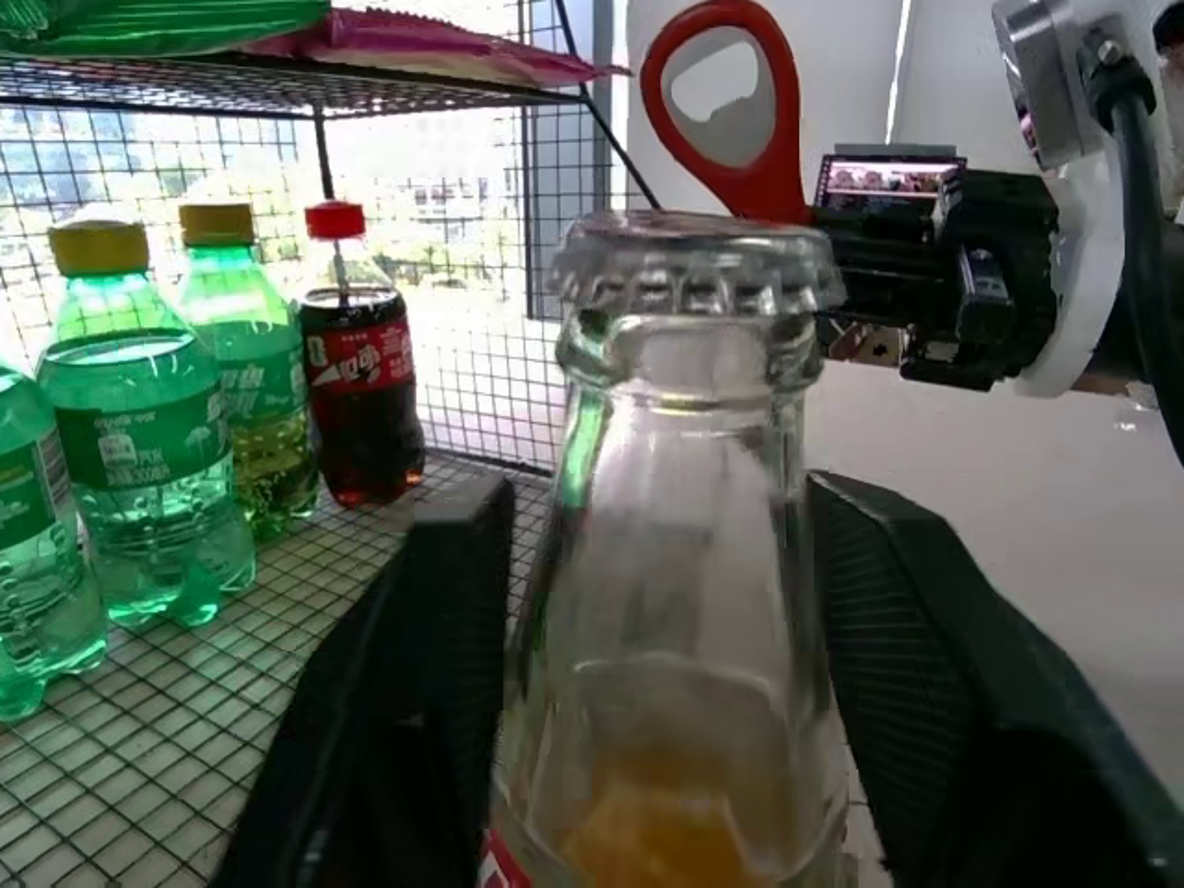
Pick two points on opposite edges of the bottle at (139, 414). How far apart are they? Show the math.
Physical size: about 16.7 cm
Endpoints: (84, 220), (199, 622)
Size in the image = sqrt((199 - 84)^2 + (622 - 220)^2) = 418 px
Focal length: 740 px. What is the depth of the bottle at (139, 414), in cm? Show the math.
Distance from the camera = focal length * physical size / size in the image = 740 * 16.7 / 418 = 29.6 cm
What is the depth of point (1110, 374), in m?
0.179
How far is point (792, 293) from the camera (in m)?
0.083
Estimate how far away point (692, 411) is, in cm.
8.7
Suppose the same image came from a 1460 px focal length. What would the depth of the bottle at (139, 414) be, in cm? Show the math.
Distance from the camera = focal length * physical size / size in the image = 1460 * 16.7 / 418 = 58.3 cm
